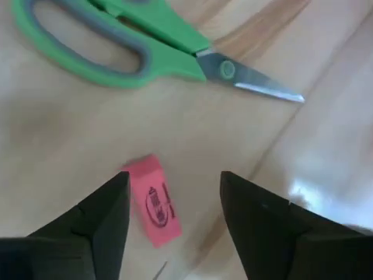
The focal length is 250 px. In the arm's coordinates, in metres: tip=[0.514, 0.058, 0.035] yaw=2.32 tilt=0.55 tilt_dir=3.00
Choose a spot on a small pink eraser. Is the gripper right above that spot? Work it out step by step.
Small pink eraser: at (156, 205)
Where the gripper would land: (150, 171)
Gap right in the picture ~ 0.004 m
Gap up in the picture ~ -0.019 m
Picture right, in the arm's axes = (cos(yaw), sin(yaw)) = (cos(2.32), sin(2.32)) = (-0.681, 0.732)
Picture up, in the arm's axes = (-sin(yaw), cos(yaw)) = (-0.732, -0.681)
Move = gap right * picture right + gap up * picture up = 0.004 * (-0.681, 0.732) + (-0.019) * (-0.732, -0.681) = (0.011, 0.016) m
Target = tip + move = (0.514, 0.058) + (0.011, 0.016) = (0.525, 0.074) m
Length of the move = sqrt(0.011**2 + 0.016**2) = 0.019 m
Lined up (within 0.02 m)? 0.019 < 0.02, so yes
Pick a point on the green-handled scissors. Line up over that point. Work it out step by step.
Green-handled scissors: at (136, 39)
Where the gripper would land: (150, 171)
Gap right in the picture ~ -0.009 m
Gap up in the picture ~ 0.070 m
Picture right, in the arm's axes = (cos(yaw), sin(yaw)) = (cos(2.32), sin(2.32)) = (-0.681, 0.732)
Picture up, in the arm's axes = (-sin(yaw), cos(yaw)) = (-0.732, -0.681)
Move = gap right * picture right + gap up * picture up = -0.009 * (-0.681, 0.732) + 0.070 * (-0.732, -0.681) = (-0.045, -0.054) m
Target = tip + move = (0.514, 0.058) + (-0.045, -0.054) = (0.469, 0.004) m
Length of the move = sqrt((-0.045)**2 + (-0.054)**2) = 0.070 m
Lined up before moving (within 0.02 m)? 0.070 >= 0.02, so no
